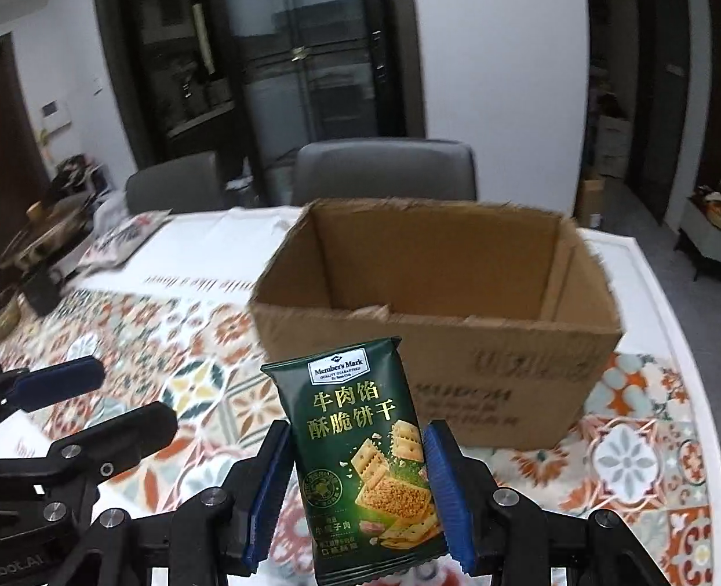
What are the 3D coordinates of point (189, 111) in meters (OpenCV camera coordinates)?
(-1.461, -1.617, 2.563)

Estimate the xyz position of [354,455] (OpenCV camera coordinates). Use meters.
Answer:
(-0.002, 0.051, 0.105)

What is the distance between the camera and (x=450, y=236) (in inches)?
12.42

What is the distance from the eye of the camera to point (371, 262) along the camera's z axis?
1.150 ft

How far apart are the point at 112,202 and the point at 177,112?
7.731ft

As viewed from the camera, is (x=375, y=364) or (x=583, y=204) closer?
(x=375, y=364)

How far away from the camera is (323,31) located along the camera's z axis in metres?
1.174

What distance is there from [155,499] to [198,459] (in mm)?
64

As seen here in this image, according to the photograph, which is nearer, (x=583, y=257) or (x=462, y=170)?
(x=583, y=257)

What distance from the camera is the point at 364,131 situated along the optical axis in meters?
1.440

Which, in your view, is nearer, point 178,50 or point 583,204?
point 583,204

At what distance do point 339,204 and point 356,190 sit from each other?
39.6cm

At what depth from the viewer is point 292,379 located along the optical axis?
117 mm

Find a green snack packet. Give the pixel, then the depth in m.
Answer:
(363, 456), 0.105 m

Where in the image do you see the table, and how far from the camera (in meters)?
[170, 328], 0.461 meters

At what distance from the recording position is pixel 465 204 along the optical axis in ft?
0.974

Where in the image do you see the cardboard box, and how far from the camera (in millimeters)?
(470, 375), 211 millimeters

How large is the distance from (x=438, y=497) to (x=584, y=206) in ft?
4.938

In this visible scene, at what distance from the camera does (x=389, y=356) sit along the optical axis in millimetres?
119

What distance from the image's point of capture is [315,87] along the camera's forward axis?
1.352m
